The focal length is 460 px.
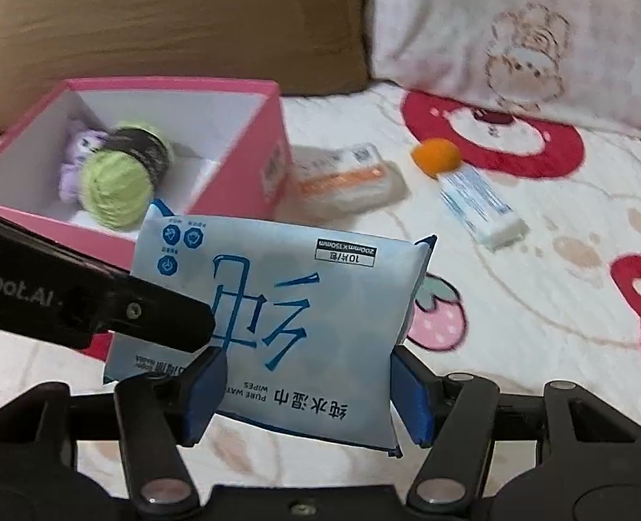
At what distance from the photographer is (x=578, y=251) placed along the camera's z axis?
14.80 inches

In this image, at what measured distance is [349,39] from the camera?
1.654ft

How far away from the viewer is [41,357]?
13.62 inches

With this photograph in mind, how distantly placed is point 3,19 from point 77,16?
0.548 ft

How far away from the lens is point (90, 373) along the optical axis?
0.335 m

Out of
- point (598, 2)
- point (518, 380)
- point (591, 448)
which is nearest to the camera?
point (591, 448)

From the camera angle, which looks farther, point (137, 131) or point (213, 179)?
point (137, 131)

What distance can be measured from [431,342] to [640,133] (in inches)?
15.83

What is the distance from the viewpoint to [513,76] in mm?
472

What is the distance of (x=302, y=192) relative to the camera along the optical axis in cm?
42.3

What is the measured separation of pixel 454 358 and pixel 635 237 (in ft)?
0.758

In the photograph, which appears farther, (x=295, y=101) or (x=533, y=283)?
(x=295, y=101)

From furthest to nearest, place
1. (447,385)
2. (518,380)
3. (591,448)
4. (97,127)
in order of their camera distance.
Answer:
(97,127) → (518,380) → (447,385) → (591,448)

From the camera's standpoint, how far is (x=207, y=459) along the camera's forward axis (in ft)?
0.956

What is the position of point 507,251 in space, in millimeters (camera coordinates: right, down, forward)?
(163, -7, 384)

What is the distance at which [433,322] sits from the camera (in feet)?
1.142

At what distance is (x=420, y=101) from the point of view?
524 millimetres

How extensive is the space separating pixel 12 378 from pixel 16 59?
1.566 feet

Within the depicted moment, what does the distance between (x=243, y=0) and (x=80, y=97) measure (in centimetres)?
22.1

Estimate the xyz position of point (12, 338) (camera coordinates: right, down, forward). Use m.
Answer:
(-0.284, 0.073, 0.359)

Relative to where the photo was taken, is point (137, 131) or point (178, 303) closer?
point (178, 303)

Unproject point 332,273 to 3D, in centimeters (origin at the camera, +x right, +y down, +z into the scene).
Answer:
(0.3, 0.4, 13.6)

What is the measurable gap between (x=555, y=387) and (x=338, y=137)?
1.441ft
